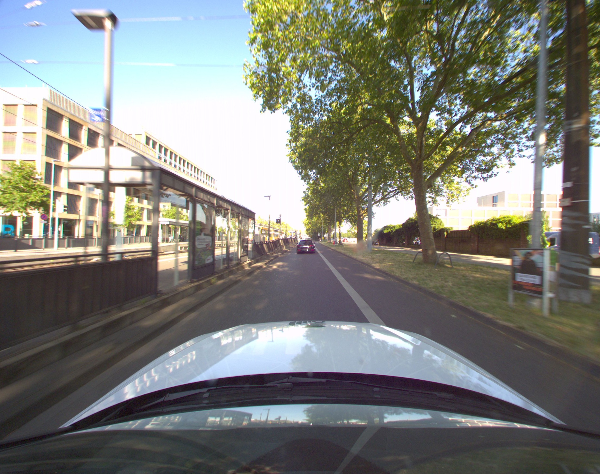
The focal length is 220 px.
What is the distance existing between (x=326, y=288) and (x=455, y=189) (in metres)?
24.2

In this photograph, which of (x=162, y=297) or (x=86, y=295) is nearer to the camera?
(x=86, y=295)

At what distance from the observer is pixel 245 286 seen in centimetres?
684

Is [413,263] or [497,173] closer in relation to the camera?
[413,263]

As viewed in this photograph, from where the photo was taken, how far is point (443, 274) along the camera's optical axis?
847 cm

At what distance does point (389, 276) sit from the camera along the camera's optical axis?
8484mm

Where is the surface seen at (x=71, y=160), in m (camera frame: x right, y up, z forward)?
(-4.56, 1.44, 4.39)

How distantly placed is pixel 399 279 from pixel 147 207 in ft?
189

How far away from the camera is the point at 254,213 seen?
41.4 feet

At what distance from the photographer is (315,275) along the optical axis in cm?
899

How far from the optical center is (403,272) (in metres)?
8.62

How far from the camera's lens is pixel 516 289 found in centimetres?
460

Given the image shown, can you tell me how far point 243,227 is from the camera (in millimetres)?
10428

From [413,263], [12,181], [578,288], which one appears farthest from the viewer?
[12,181]

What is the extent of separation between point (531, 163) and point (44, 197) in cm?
3738

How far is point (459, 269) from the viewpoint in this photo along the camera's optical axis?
9702 mm

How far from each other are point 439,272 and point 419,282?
301cm

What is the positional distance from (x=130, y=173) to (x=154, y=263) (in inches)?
73.5

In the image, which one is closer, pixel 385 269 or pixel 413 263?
pixel 385 269

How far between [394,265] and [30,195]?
3489 cm

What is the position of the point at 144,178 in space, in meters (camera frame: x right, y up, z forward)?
(-3.21, 1.14, 4.51)

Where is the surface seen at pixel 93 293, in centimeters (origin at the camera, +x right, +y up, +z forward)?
(-297, -81, 317)

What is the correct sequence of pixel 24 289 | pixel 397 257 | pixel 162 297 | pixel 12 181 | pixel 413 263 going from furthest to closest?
pixel 12 181, pixel 397 257, pixel 413 263, pixel 162 297, pixel 24 289
